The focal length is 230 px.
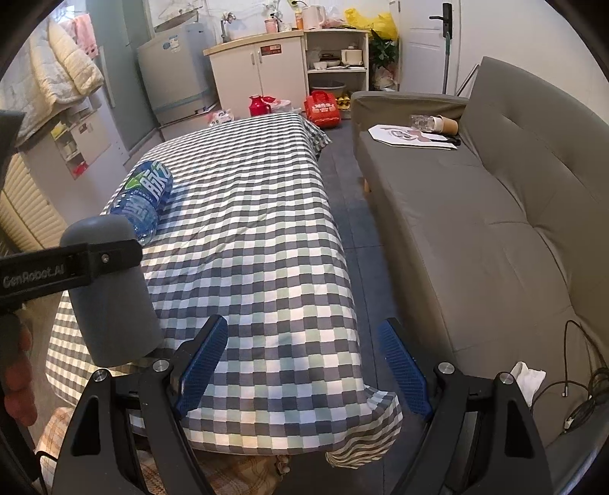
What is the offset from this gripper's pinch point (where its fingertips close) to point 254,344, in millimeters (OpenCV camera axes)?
(-39, 29, 34)

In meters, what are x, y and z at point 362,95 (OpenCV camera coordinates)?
(0.238, -0.650, 0.774)

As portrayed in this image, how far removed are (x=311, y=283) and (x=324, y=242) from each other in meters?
0.046

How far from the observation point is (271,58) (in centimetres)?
125.9

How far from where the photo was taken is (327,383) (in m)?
0.140

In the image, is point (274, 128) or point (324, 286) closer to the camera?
point (324, 286)

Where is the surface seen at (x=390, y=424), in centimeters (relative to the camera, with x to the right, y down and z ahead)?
(7.1, 13.9, 14.7)

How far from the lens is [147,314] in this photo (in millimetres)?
147

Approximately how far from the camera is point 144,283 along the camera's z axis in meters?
0.149

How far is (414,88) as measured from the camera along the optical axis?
1.303m

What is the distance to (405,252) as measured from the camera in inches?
20.28

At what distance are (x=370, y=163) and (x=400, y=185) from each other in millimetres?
194

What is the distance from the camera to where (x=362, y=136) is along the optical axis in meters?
0.816

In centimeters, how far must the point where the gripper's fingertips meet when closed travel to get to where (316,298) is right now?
5.0

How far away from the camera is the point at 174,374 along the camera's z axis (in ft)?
0.213

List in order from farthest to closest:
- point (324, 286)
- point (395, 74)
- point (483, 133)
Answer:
1. point (395, 74)
2. point (483, 133)
3. point (324, 286)

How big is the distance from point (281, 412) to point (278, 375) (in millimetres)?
27

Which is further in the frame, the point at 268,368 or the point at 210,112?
the point at 210,112

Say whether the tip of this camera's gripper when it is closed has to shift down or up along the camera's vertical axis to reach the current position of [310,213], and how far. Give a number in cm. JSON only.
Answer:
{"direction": "up", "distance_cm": 8.0}

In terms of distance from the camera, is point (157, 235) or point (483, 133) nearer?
point (157, 235)

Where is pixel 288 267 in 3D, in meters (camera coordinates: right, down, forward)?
(-0.014, 0.010, 0.200)

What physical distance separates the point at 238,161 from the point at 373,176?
0.530 m

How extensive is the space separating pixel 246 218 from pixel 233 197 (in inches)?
1.82

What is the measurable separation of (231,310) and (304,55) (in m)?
1.853

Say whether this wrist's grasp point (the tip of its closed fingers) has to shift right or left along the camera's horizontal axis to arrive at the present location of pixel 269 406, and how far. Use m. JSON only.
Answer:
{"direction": "left", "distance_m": 0.025}

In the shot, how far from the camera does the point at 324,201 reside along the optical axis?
25.9cm

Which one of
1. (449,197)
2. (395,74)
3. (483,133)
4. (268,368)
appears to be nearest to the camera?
(268,368)
